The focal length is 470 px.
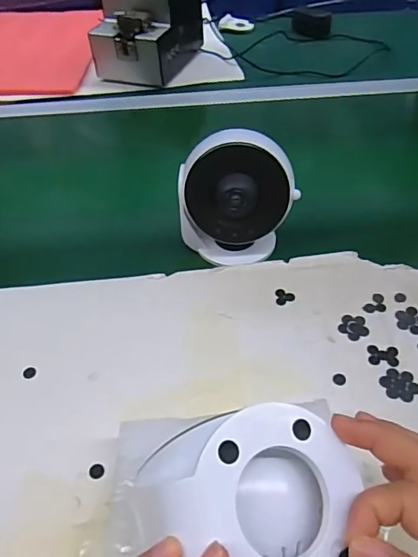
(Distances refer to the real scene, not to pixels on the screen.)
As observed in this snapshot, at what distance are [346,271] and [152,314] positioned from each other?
0.629 feet

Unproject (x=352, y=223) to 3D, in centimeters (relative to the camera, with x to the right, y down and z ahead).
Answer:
(41.6, -16.2, 136.2)

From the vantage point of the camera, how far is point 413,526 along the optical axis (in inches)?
8.02

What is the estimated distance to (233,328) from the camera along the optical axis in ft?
1.400

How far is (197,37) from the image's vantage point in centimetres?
86.4

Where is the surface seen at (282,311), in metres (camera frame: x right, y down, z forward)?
(0.069, 0.030, 0.437)

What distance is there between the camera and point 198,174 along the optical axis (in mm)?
431

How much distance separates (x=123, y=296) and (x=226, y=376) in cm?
12.4

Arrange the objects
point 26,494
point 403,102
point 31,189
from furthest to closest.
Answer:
1. point 31,189
2. point 403,102
3. point 26,494

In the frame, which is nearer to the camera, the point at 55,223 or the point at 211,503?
the point at 211,503

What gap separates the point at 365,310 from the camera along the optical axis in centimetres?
43.4

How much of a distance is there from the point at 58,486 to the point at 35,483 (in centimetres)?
1.8

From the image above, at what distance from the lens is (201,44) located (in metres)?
0.877

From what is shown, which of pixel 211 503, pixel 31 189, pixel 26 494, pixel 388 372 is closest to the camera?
pixel 211 503

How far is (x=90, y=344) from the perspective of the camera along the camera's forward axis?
415 millimetres

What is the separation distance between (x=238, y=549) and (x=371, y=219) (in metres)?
1.220

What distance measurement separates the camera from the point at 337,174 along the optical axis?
1.363 metres

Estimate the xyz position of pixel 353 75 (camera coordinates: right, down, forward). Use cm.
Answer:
(24.9, -34.9, 80.0)

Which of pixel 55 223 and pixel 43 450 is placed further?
pixel 55 223

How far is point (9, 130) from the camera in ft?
3.836

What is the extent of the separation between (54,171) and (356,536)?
1238 millimetres

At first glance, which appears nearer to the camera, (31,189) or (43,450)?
(43,450)

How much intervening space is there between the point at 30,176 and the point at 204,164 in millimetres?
961
